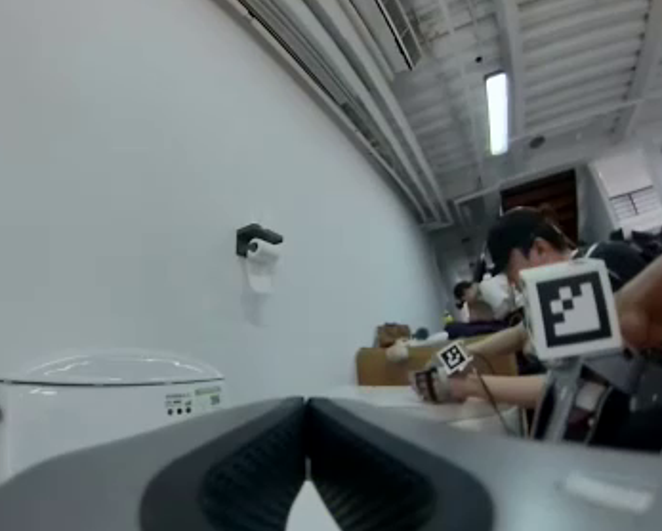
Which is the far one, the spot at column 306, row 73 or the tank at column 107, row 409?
The spot at column 306, row 73

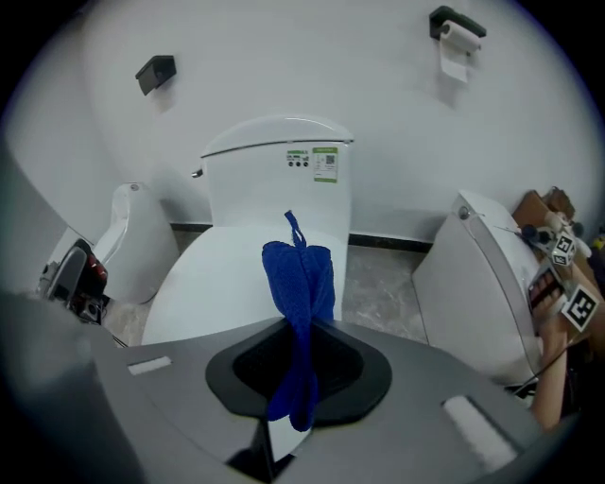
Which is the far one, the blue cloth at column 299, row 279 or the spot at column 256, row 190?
The spot at column 256, row 190

